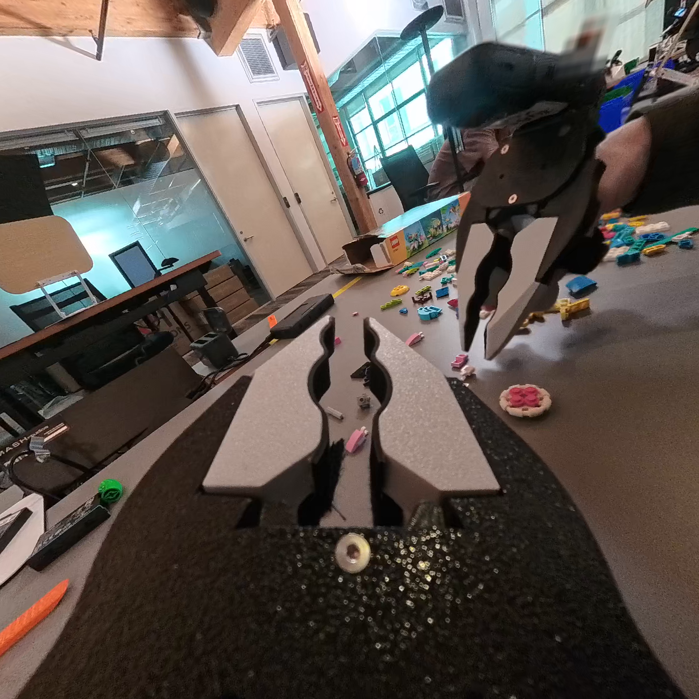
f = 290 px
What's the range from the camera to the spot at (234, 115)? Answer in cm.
approximately 389.5 cm
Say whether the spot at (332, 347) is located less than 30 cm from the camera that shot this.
yes
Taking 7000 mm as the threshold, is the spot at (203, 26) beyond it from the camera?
no
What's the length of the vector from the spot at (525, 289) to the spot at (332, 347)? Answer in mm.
approximately 150 mm
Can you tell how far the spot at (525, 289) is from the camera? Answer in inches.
approximately 7.8 in
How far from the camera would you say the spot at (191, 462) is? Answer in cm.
approximately 6.8 cm
